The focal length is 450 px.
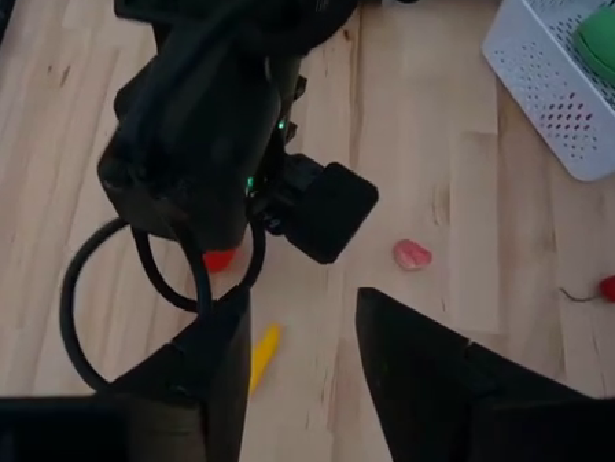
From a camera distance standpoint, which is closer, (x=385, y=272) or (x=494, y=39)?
(x=385, y=272)

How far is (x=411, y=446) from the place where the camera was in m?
0.08

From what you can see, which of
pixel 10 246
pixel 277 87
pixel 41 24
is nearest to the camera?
pixel 277 87

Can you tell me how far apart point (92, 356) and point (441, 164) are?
1.194ft

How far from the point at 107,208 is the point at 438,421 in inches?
15.82

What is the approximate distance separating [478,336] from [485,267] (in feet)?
0.20

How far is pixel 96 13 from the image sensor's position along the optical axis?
0.48 m

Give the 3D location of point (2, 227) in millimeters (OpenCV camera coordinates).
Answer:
(-292, -3, 397)

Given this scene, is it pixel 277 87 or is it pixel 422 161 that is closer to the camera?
pixel 277 87

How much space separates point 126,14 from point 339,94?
31.5cm

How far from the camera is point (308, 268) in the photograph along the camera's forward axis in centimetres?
40.1

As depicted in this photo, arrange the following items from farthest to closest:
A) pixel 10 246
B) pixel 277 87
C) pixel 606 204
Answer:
1. pixel 606 204
2. pixel 10 246
3. pixel 277 87

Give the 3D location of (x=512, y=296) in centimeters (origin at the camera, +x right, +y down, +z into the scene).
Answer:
(17.7, 5.7, 40.3)

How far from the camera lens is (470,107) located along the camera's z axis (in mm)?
460

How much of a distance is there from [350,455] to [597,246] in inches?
11.26

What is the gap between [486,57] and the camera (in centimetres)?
47.2

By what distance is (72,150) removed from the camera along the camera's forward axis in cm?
42.5

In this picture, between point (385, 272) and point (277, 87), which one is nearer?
point (277, 87)

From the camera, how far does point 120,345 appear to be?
0.37m

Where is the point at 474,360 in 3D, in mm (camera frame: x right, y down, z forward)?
(26, 20, 71)

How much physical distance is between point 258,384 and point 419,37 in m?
0.39

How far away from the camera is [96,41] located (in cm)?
46.6

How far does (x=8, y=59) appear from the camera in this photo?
45.6cm
